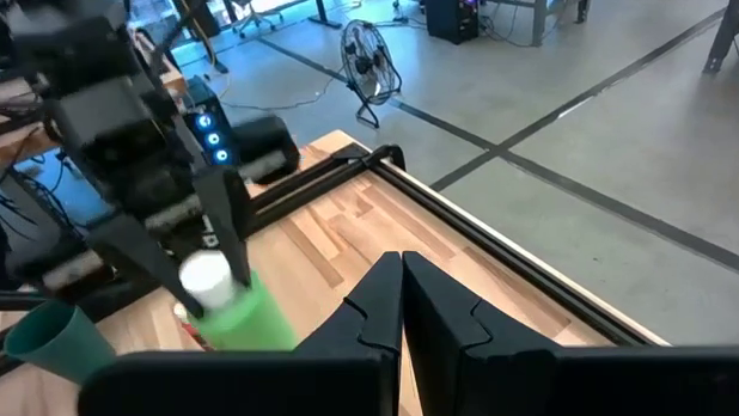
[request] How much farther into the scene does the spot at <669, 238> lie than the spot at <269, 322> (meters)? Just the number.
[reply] 1.28
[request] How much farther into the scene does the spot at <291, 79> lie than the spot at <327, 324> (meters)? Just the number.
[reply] 3.47
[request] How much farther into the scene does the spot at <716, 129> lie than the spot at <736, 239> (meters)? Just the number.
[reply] 0.48
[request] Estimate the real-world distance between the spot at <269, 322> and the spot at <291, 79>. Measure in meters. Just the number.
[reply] 3.57
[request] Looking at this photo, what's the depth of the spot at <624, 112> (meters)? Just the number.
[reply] 2.21
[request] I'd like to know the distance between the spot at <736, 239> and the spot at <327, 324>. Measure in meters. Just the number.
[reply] 2.00
